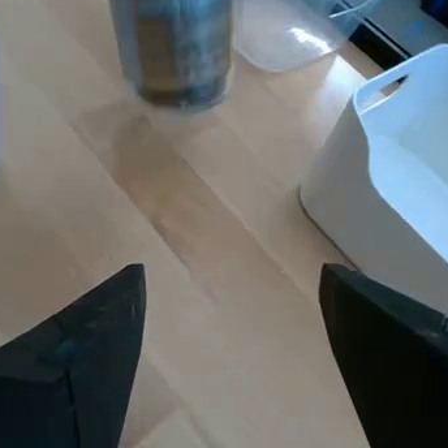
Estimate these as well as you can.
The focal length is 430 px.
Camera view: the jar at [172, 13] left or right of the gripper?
left
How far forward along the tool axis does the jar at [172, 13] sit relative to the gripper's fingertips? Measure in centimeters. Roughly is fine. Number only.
12
